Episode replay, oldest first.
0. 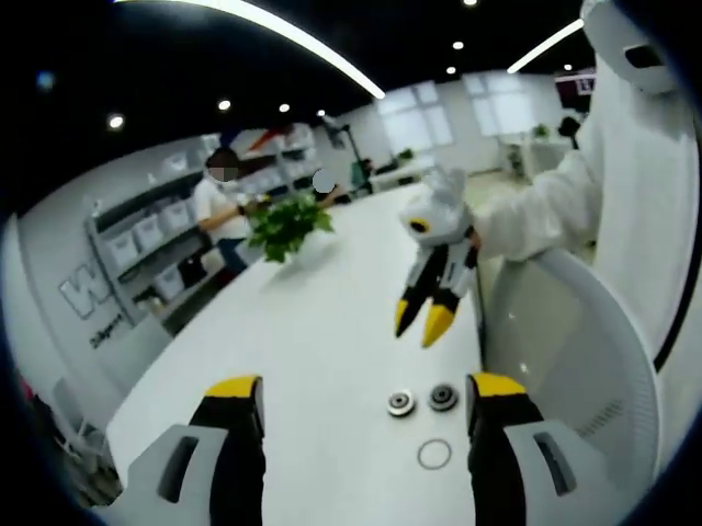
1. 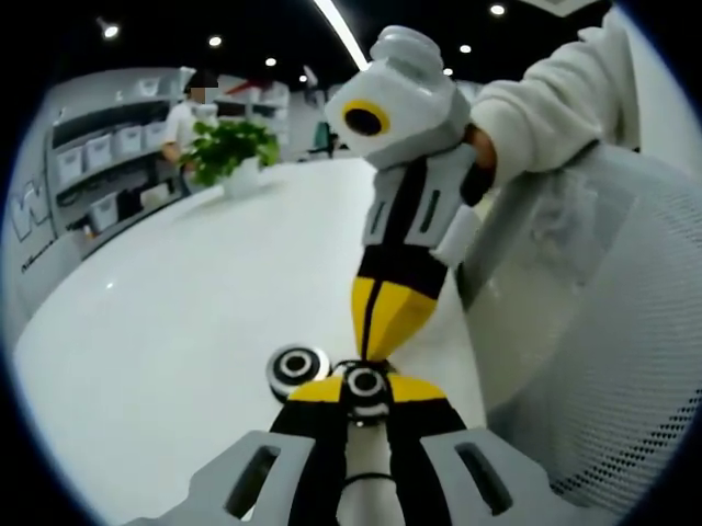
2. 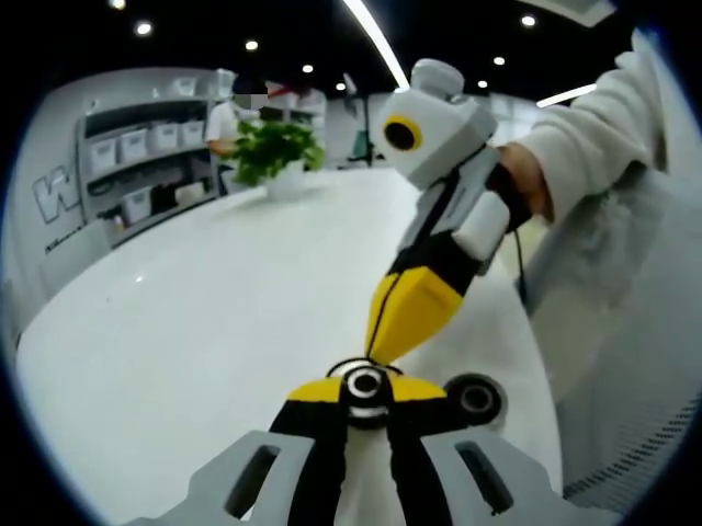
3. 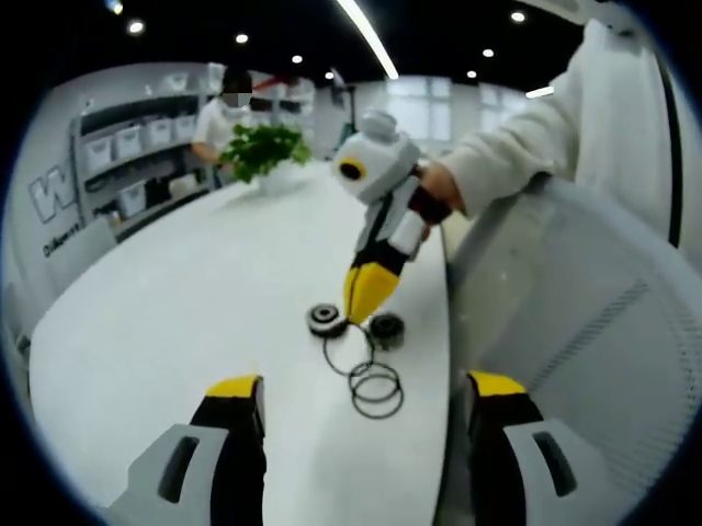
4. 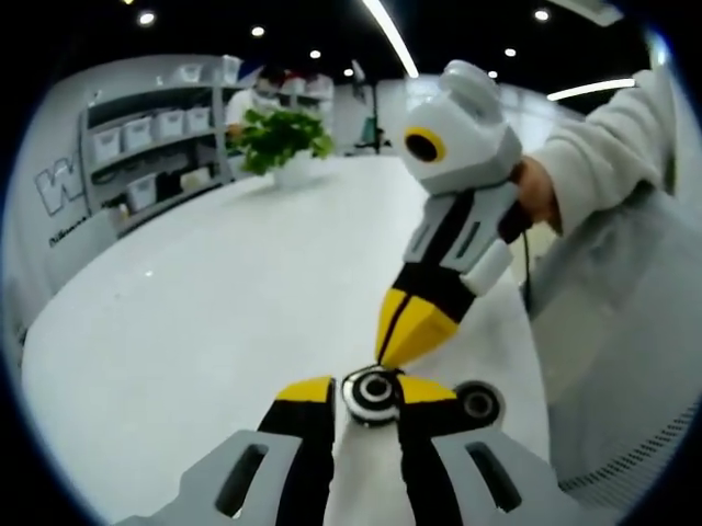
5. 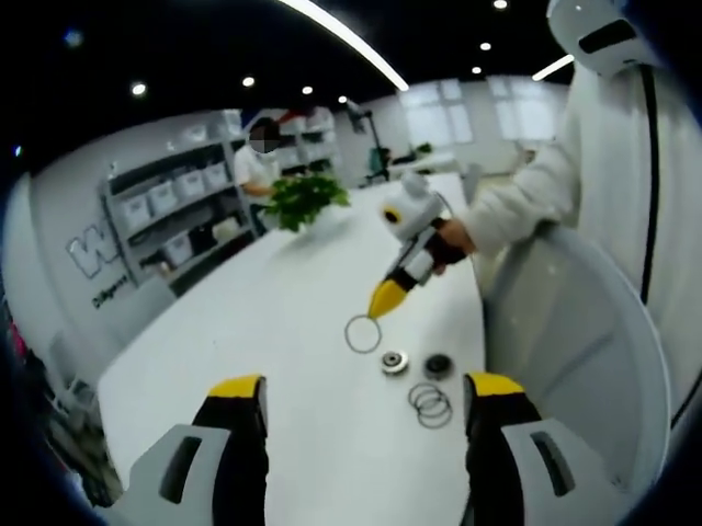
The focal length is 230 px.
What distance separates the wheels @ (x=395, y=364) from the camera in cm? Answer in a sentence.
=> The wheels @ (x=395, y=364) sit about 31.4 centimetres away.
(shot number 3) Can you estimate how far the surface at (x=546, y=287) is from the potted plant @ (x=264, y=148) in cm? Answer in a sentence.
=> I get 86.2 centimetres.
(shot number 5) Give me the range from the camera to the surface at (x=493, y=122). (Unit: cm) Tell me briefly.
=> Roughly 360.8 centimetres from the viewpoint.
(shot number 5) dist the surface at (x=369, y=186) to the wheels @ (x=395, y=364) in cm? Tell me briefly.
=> Estimated: 187.1 centimetres.
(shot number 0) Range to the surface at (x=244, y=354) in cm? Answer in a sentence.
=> I'd estimate 55.5 centimetres.
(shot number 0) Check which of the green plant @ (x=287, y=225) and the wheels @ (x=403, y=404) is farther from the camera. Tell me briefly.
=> The green plant, by depth.
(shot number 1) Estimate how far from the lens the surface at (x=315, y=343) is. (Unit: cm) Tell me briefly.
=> 17.7 centimetres from the camera.
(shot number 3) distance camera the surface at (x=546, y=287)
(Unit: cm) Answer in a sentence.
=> I'd say 16.5 centimetres.
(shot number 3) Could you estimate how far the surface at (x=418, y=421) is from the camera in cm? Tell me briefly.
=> About 15.7 centimetres.
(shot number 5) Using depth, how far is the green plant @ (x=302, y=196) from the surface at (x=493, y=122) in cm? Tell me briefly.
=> approx 498.1 centimetres
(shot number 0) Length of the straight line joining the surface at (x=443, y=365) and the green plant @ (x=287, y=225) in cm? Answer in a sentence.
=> I'd say 72.2 centimetres.
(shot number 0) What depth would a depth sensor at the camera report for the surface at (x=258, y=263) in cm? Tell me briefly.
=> Close to 132.9 centimetres.
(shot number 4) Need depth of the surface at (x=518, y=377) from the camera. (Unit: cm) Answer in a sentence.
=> Its depth is about 14.1 centimetres.
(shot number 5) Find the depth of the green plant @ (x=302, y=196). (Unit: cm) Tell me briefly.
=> 85.1 centimetres or so.
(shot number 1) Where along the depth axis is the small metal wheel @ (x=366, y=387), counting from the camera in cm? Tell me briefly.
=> Around 12.2 centimetres.
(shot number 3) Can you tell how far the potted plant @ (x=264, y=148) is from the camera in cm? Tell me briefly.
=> Looks like 69.9 centimetres.
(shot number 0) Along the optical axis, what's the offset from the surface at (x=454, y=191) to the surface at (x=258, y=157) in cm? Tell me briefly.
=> By about 263.3 centimetres.
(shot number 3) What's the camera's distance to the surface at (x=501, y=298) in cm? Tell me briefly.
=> 22.3 centimetres.
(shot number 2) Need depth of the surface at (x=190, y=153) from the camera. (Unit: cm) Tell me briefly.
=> Maybe 193.2 centimetres.
